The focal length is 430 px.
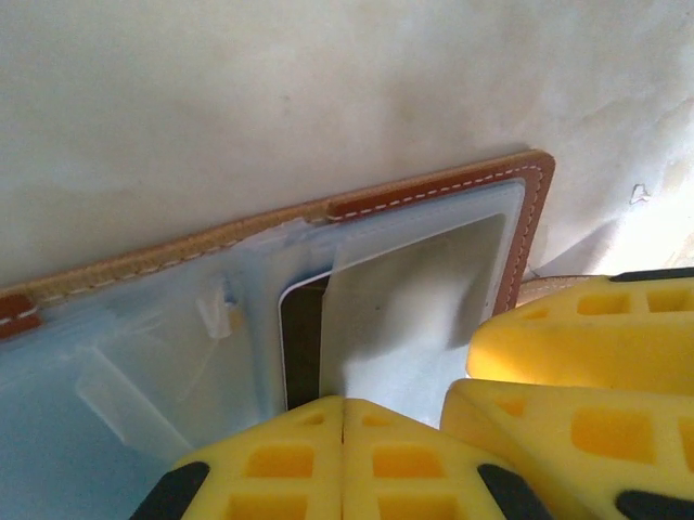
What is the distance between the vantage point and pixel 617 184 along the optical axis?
0.127 meters

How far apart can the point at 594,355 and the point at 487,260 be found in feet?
0.096

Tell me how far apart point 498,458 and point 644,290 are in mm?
55

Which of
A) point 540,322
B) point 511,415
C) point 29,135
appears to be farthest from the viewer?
point 540,322

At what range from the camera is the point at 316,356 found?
8.1 cm

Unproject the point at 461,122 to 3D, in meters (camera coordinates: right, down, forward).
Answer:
(0.023, -0.027, 0.080)

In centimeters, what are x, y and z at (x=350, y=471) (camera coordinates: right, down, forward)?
(0.2, 3.0, 6.2)

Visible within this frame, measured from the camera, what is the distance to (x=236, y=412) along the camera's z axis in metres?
0.079

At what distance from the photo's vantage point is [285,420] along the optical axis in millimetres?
78

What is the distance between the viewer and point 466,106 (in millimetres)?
79

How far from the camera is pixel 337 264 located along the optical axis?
0.073 m

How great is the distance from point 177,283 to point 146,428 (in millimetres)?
27

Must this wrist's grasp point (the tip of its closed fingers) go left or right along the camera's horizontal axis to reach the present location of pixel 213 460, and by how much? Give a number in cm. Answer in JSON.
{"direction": "left", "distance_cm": 2.0}

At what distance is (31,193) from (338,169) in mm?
43

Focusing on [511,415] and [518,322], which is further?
[518,322]

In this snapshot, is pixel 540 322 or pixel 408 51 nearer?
pixel 408 51

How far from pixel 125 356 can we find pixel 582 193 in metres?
0.119

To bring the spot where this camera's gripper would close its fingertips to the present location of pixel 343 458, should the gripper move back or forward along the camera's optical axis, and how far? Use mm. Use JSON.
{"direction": "back", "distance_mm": 28}

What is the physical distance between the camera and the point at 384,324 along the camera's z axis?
0.088m

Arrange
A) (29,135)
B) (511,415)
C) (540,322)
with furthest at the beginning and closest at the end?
(540,322), (511,415), (29,135)

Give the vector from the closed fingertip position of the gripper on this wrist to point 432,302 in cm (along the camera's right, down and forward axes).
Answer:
(1.9, -2.6, 0.0)

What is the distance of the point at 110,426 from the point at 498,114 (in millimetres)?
89

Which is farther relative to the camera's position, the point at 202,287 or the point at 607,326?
the point at 607,326

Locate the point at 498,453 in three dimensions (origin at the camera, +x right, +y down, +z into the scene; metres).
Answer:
(0.025, 0.030, 0.067)

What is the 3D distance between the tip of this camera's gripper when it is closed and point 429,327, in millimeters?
28

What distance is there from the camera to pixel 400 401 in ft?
0.347

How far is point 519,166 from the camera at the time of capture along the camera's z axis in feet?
0.298
